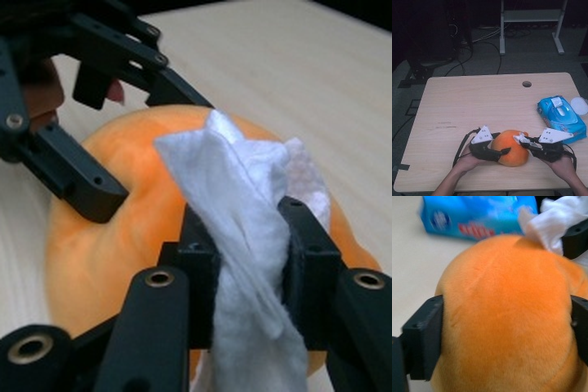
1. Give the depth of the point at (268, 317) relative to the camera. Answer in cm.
7.2cm
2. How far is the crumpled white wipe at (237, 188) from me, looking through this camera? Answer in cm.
8.0cm
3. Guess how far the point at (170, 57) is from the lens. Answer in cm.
43.0cm
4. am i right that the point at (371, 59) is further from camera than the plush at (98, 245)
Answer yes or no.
yes
